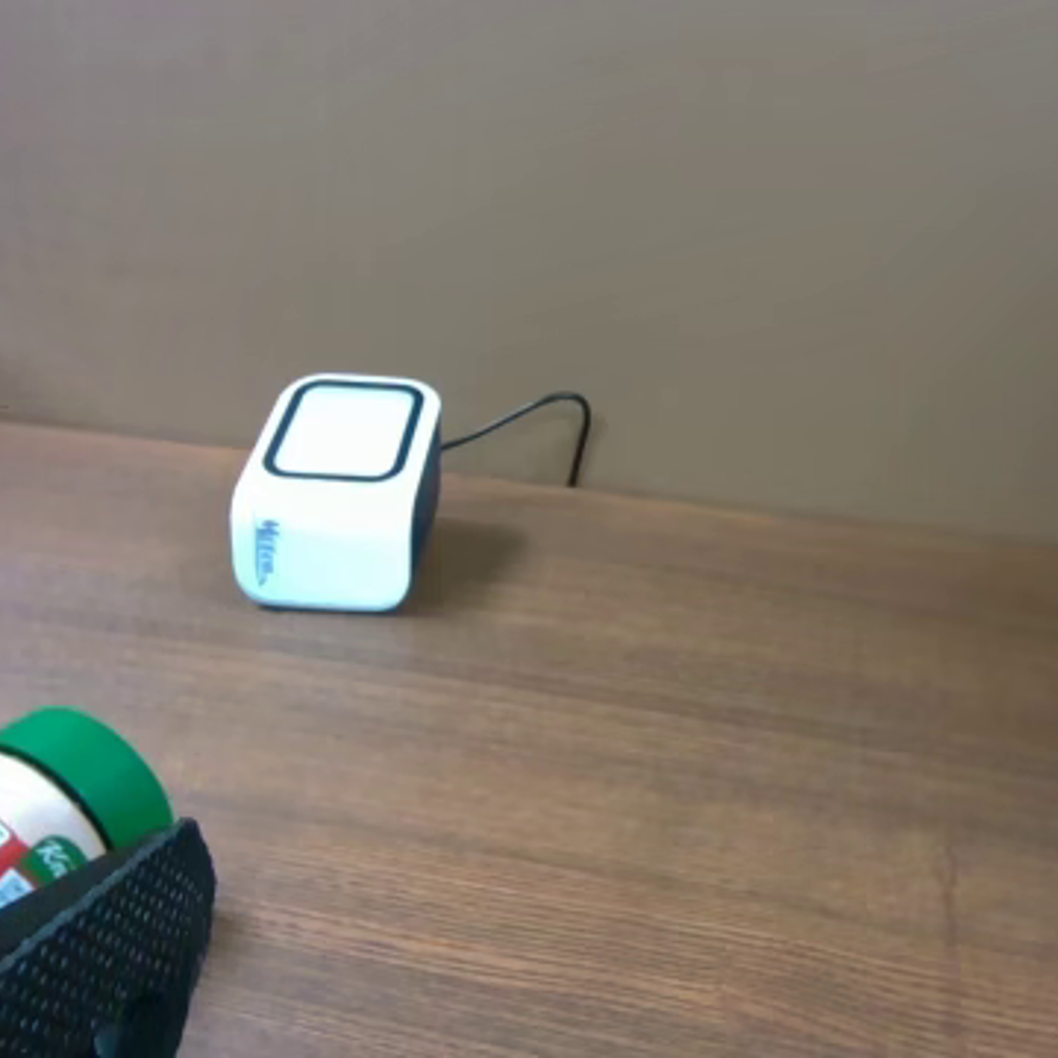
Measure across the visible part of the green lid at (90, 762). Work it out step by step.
True size ≈ 2.2 cm
Edge pixels: (68, 792), (113, 731)
Size in the image = √((113 − 68)² + (792 − 731)²) = 76 px
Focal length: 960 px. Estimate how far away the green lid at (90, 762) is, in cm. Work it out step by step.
Depth = focal length × true size ÷ size in the image = 960 × 2.2 ÷ 76 = 27.8 cm
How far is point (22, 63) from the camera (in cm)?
57.2
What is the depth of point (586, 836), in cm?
35.7
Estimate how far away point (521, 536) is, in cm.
57.6
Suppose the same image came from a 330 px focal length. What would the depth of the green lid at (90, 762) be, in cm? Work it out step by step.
Depth = focal length × true size ÷ size in the image = 330 × 2.2 ÷ 76 = 9.6 cm
